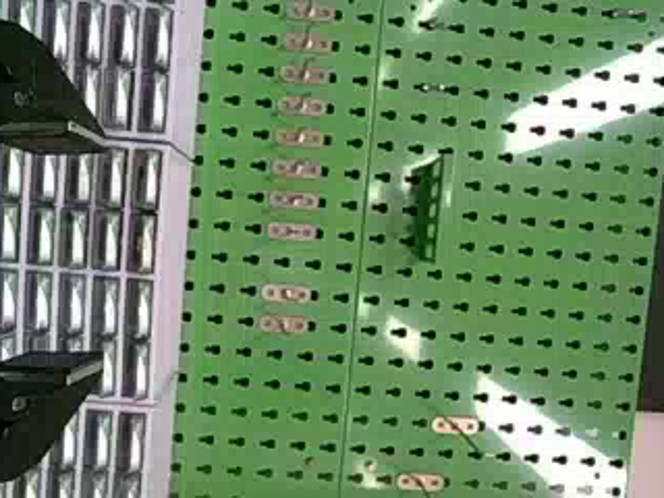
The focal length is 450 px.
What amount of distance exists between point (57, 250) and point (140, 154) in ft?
0.52

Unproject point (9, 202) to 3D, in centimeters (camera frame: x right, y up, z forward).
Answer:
(-39.7, 5.8, 51.8)

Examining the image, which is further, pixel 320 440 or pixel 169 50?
pixel 320 440

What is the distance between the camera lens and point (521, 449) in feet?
2.54

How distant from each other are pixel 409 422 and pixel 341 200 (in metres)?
0.38

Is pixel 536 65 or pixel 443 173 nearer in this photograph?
pixel 443 173

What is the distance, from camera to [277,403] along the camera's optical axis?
0.72 metres

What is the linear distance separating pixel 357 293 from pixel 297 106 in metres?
0.31

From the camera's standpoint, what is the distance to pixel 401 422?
0.75m

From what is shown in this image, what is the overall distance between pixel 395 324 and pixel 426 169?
0.844 feet

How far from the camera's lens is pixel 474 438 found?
2.512 ft

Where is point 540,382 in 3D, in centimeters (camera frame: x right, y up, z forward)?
(34.8, -22.5, 77.4)

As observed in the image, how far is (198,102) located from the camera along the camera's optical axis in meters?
0.69

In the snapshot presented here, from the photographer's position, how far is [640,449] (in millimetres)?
939

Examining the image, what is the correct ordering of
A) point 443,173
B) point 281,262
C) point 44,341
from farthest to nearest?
point 281,262 → point 443,173 → point 44,341

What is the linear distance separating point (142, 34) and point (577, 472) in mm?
952

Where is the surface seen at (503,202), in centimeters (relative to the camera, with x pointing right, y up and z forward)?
(27.8, 7.6, 75.6)

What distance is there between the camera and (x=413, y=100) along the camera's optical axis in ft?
2.41

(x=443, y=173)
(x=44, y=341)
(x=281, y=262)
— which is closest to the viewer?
(x=44, y=341)

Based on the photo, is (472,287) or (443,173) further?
(472,287)

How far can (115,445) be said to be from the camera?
1.765 feet

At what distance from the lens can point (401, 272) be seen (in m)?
0.75

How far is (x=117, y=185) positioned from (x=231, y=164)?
22.9 cm
